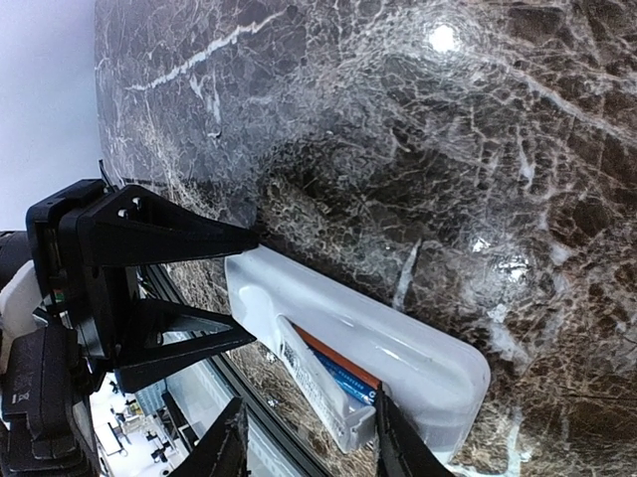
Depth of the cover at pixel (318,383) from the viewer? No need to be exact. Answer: It's roughly 103 mm from the lens.
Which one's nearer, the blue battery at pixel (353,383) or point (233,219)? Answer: The blue battery at pixel (353,383), I think.
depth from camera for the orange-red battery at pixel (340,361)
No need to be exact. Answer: I'd say 105 mm.
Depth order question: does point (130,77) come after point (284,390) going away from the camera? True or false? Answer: True
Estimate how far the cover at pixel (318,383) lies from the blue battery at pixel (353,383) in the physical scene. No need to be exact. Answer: approx 11 mm
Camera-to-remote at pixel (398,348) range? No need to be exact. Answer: The depth is 94 mm.
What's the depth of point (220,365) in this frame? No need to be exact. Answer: Roughly 291 mm from the viewpoint.
